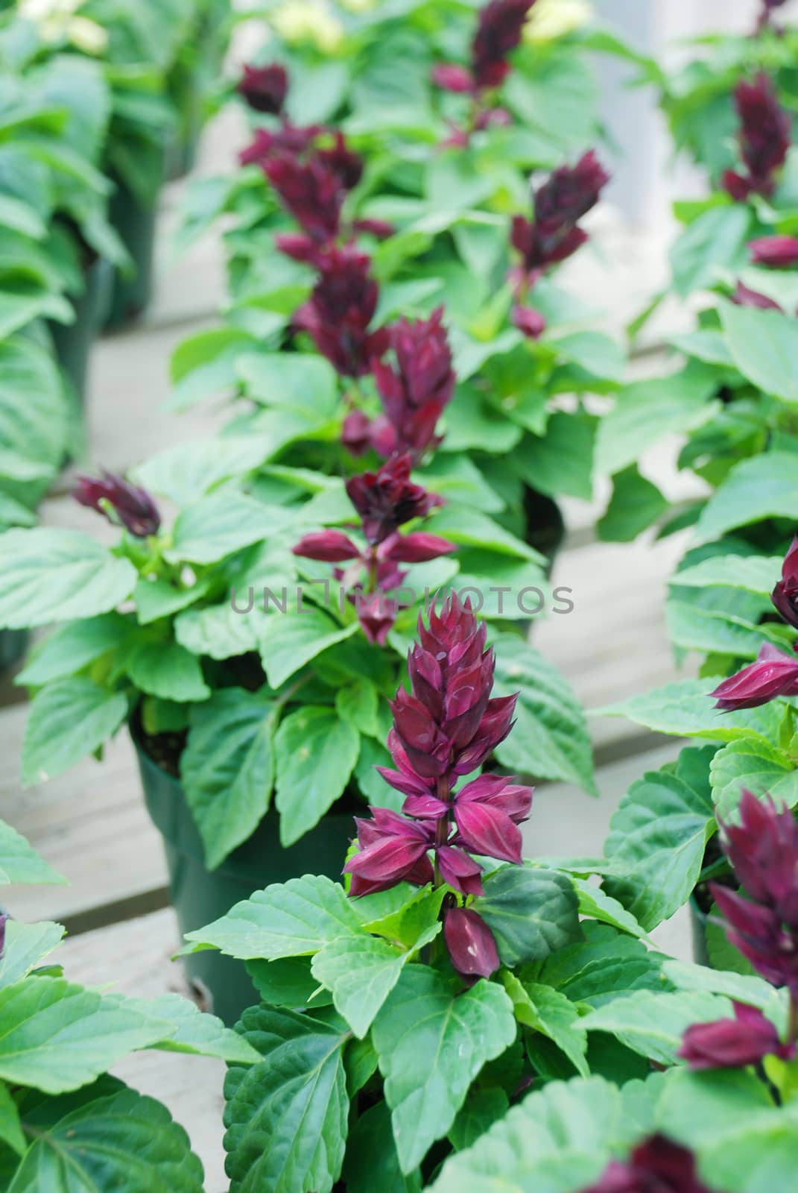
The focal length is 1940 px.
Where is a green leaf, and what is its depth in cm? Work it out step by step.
Position in the image: (440, 1049)
Opposite edges: (402, 1171), (454, 987)
Apparent span = √((454 − 402)² + (1171 − 987)²) = 191 px
Actual span ≈ 5.0 cm
Distance = focal length × actual span ÷ apparent span = 1940 × 5.0 ÷ 191 = 50.8 cm
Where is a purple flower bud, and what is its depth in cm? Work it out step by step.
Position in the image: (416, 381)
Opposite edges: (409, 450), (422, 320)
Apparent span = √((422 − 409)² + (450 − 320)²) = 131 px
Actual span ≈ 4.7 cm
Distance = focal length × actual span ÷ apparent span = 1940 × 4.7 ÷ 131 = 69.6 cm
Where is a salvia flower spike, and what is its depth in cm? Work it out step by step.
Position in the image: (431, 781)
Opposite edges: (452, 596), (456, 968)
Apparent span = √((456 − 452)² + (968 − 596)²) = 372 px
Actual span ≈ 10.1 cm
Distance = focal length × actual span ÷ apparent span = 1940 × 10.1 ÷ 372 = 52.7 cm
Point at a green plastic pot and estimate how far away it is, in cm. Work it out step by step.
Position in the image: (229, 876)
Opposite edges: (131, 725), (250, 1005)
Apparent span = √((250 − 131)² + (1005 − 725)²) = 304 px
Actual span ≈ 10.8 cm
Distance = focal length × actual span ÷ apparent span = 1940 × 10.8 ÷ 304 = 68.9 cm
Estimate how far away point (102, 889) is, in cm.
77.1
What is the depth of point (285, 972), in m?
0.56
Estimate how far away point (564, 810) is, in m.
0.80
